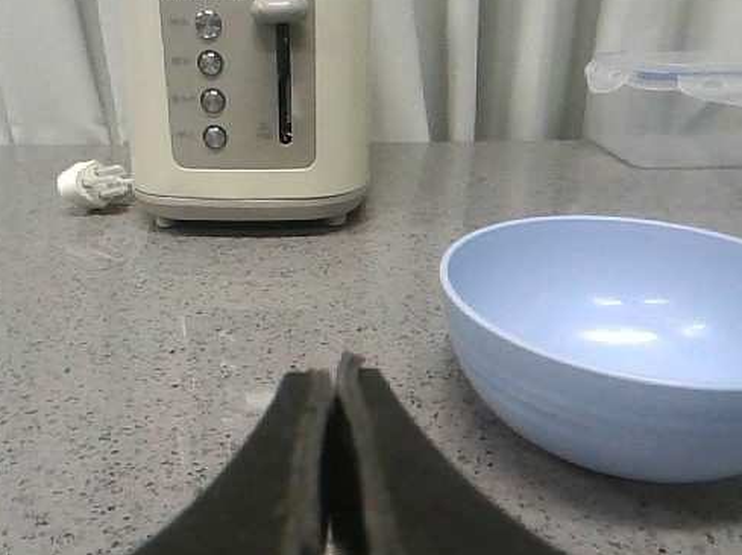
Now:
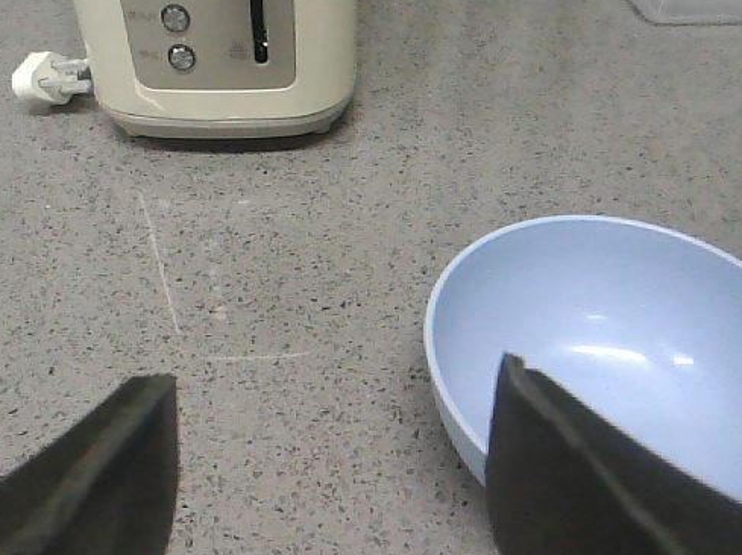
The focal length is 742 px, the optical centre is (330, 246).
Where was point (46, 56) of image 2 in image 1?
[90, 164]
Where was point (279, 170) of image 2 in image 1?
[298, 247]
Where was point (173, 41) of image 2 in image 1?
[209, 122]
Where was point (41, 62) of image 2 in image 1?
[86, 167]
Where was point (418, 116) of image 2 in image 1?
[427, 217]
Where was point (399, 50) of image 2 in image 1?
[408, 182]
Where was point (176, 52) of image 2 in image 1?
[211, 132]
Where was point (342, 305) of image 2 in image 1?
[358, 329]
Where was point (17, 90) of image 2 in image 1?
[61, 188]
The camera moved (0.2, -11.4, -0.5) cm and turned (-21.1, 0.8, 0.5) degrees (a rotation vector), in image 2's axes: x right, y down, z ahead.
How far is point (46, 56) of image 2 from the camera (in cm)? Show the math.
Same point in image 1: (90, 164)
Lens distortion: small
Corrected for the turn = (90, 164) rotated by (21.1, -0.8, -0.5) degrees = (47, -137)
Shift in y = -137 - 56 = -193 px
Pixels from centre = -137 - 246 = -383 px
Depth = (focal length * move down - pixels from centre * move ahead) / shift = (742 * (-11.4) - (-383) * (-0.5)) / (-193) = (-8458.8 - 191.5) / (-193) = -8650.3 / (-193) = 44.8 cm
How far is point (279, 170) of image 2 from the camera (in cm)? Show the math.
Same point in image 1: (298, 247)
Lens distortion: small
Corrected for the turn = (298, 247) rotated by (21.1, -0.8, -0.5) degrees = (284, -39)
Shift in y = -39 - 170 = -209 px
Pixels from centre = -39 - 246 = -285 px
Depth = (focal length * move down - pixels from centre * move ahead) / shift = (742 * (-11.4) - (-285) * (-0.5)) / (-209) = (-8458.8 - 142.5) / (-209) = -8601.3 / (-209) = 41.2 cm
